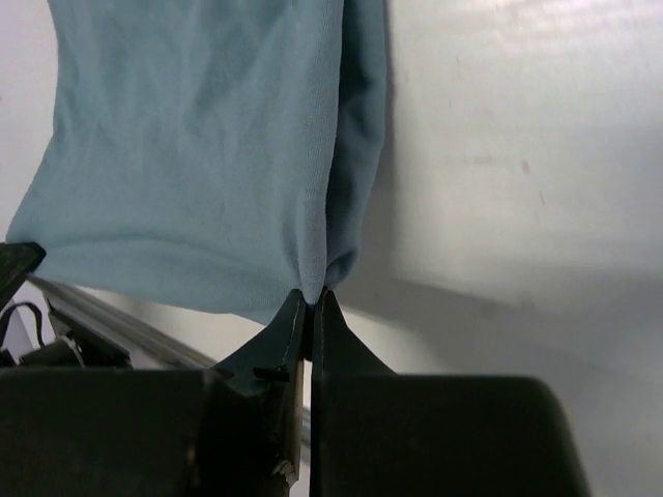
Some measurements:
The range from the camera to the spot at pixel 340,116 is 157 millimeters.
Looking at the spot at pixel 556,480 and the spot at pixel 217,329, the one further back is the spot at pixel 217,329.
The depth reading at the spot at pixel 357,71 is 151 millimeters.
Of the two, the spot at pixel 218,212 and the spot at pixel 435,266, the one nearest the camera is the spot at pixel 435,266.
